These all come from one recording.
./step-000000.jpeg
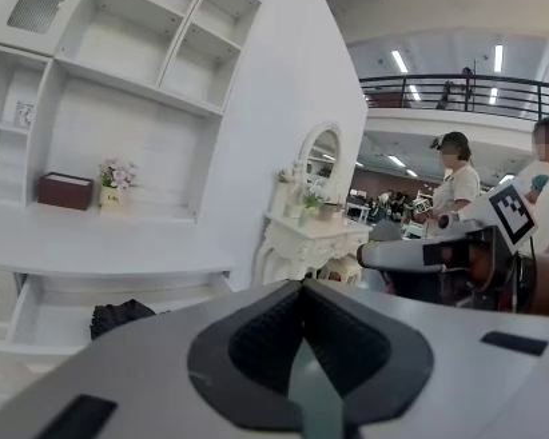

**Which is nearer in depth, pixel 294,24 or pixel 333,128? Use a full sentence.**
The nearer to the camera, of pixel 294,24 and pixel 333,128, is pixel 294,24.

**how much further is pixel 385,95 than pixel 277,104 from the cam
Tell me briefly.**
Depth-wise, pixel 385,95 exceeds pixel 277,104 by 2.24 m.

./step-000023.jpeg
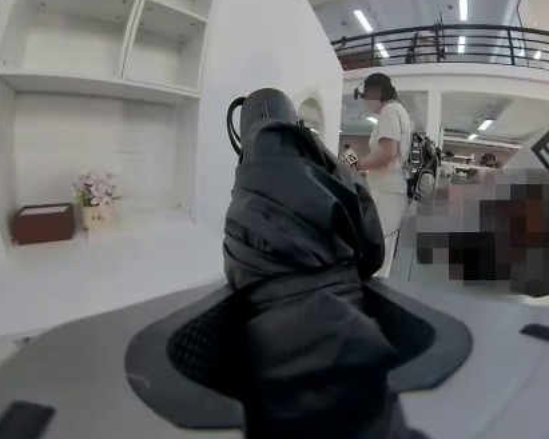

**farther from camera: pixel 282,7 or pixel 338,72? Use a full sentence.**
Of pixel 282,7 and pixel 338,72, the camera is farther from pixel 338,72.

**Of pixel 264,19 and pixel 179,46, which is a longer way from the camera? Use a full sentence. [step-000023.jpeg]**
From the camera's viewpoint, the farther of pixel 264,19 and pixel 179,46 is pixel 264,19.

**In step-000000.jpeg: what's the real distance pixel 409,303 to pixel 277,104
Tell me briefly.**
Pixel 409,303 and pixel 277,104 sit about 1.38 m from each other.

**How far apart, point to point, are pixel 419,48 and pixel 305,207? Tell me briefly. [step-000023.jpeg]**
The distance separating pixel 419,48 and pixel 305,207 is roughly 4.81 m.

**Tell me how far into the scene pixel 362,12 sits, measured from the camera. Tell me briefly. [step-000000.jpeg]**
The camera is separated from pixel 362,12 by 3.17 m.

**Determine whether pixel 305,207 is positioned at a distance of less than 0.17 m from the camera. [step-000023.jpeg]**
yes

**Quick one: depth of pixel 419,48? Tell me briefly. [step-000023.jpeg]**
The depth at pixel 419,48 is 2.39 m.

